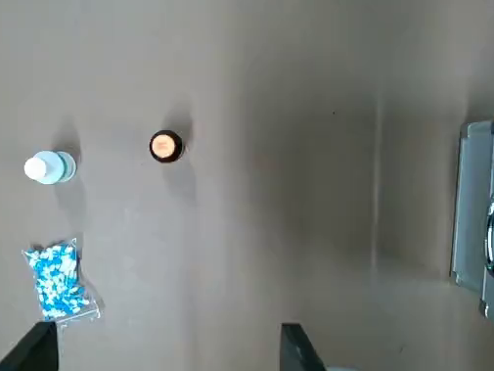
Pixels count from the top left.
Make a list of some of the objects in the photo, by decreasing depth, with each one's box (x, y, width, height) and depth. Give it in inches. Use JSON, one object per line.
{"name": "small white bottle", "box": [24, 151, 52, 34], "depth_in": 19.7}
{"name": "small brown bottle", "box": [150, 129, 34, 34], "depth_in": 19.2}

